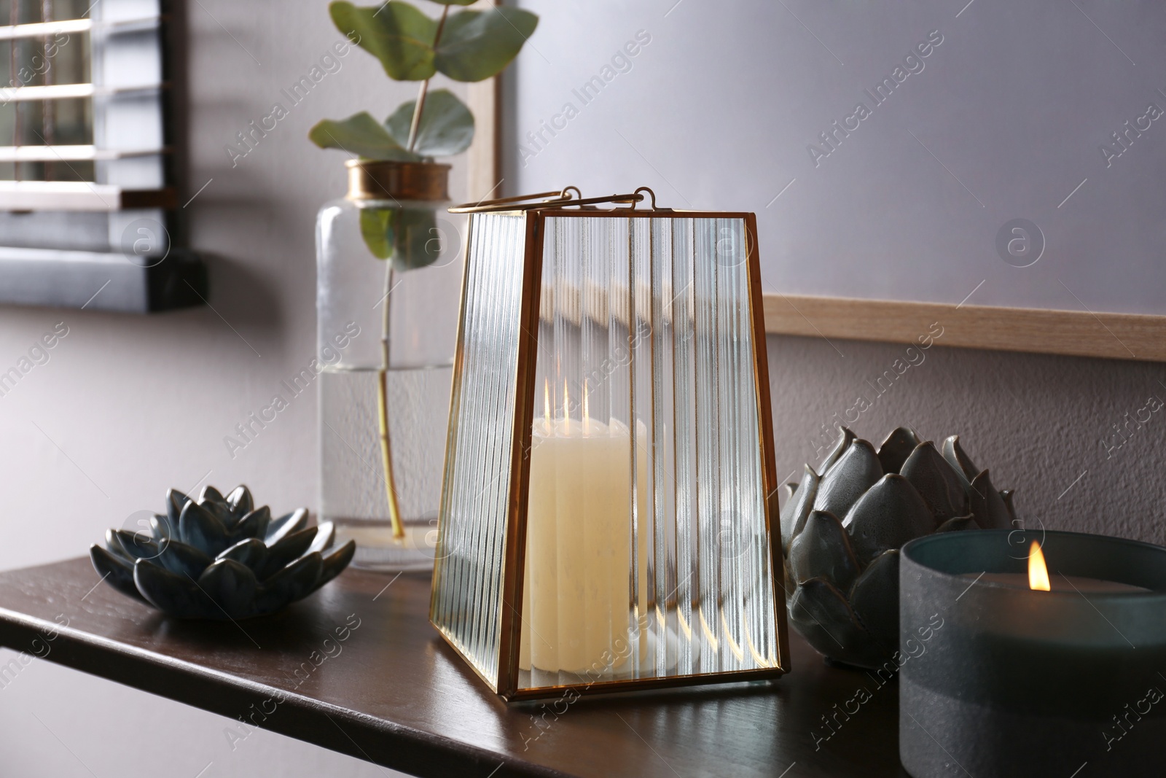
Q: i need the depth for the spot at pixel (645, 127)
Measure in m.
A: About 0.911 m.
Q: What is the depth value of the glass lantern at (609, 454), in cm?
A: It's roughly 69.9 cm from the lens.
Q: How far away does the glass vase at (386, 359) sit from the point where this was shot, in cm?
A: That's 92.8 cm.
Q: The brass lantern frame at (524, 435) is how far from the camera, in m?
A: That's 0.685 m.
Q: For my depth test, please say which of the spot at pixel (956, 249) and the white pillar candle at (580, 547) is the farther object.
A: It's the spot at pixel (956, 249).
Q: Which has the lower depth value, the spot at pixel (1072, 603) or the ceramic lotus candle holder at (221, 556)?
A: Looks like the spot at pixel (1072, 603).
